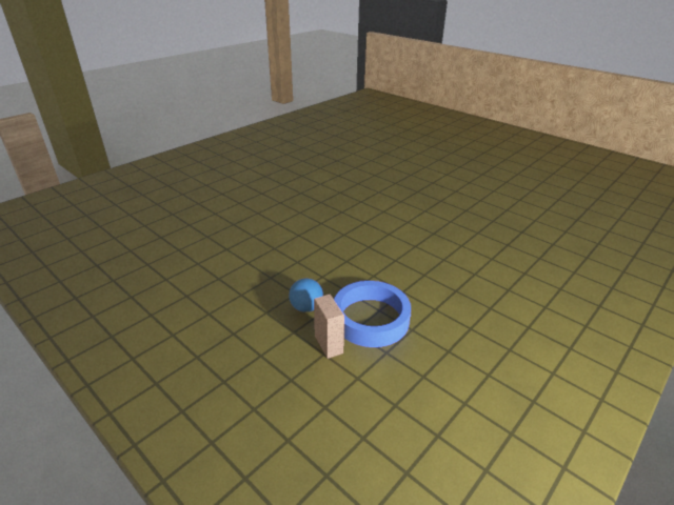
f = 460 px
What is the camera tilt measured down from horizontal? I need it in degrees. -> approximately 35 deg
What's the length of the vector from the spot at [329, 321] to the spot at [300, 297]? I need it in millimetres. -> approximately 82 millimeters
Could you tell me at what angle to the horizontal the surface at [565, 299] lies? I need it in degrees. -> approximately 0 deg
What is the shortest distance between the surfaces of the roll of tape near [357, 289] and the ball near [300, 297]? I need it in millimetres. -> approximately 16 millimeters
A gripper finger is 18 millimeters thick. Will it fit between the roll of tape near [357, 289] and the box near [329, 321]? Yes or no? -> no
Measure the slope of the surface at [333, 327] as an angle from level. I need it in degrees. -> approximately 90 deg
